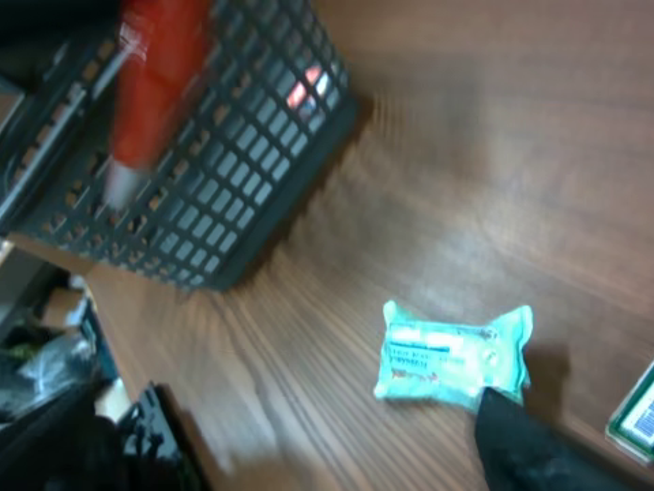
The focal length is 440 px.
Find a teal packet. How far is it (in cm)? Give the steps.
Location: (444, 360)
Endpoints: (382, 354), (522, 359)
Span in the image = sqrt((522 - 382)**2 + (359 - 354)**2) = 140 px
Real span ~ 10.1 cm
Depth = focal length * real span / span in the image = 440 * 10.1 / 140 = 31.7 cm
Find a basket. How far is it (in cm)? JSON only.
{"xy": [271, 116], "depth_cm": 49.3}
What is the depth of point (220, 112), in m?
0.454
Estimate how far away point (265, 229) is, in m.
0.561
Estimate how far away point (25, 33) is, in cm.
15.7
